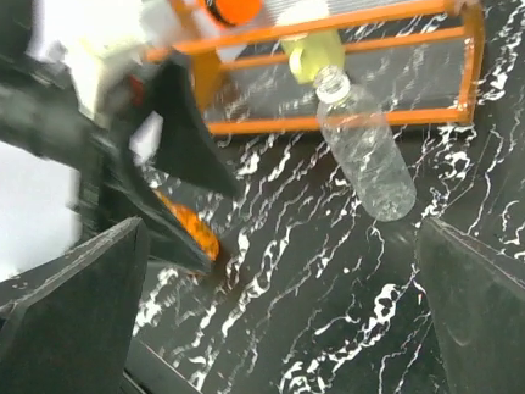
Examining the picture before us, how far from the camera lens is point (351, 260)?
0.55 meters

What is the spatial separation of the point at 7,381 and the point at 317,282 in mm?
494

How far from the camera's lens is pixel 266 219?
656 mm

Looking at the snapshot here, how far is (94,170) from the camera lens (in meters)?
0.29

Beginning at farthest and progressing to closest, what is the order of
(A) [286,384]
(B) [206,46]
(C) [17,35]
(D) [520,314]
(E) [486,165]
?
(B) [206,46] → (E) [486,165] → (A) [286,384] → (C) [17,35] → (D) [520,314]

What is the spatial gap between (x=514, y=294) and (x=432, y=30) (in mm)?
700

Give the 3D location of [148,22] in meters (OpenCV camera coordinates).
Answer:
(-0.060, -0.093, 0.252)

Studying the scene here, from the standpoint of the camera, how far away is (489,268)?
9.9 cm

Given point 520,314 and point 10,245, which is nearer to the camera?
point 520,314

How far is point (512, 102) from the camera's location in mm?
580

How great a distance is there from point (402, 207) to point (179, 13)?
0.53 m

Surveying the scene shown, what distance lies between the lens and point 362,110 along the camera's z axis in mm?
453

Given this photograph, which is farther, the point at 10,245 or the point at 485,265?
the point at 10,245

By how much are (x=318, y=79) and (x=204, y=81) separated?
46.3cm

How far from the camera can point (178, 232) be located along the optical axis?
12.62 inches

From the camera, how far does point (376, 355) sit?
0.48m

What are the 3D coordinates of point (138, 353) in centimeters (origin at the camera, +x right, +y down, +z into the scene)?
(-15.7, 19.6, 62.2)

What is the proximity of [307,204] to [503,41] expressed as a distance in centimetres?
36.5

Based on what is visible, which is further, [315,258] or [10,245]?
[10,245]

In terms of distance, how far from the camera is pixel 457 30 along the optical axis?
0.67 meters

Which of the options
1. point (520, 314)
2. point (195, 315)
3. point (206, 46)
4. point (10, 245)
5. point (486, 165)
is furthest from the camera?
point (10, 245)

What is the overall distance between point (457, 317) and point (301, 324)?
435 mm

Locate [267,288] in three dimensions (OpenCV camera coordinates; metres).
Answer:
(0.006, 0.110, 0.585)
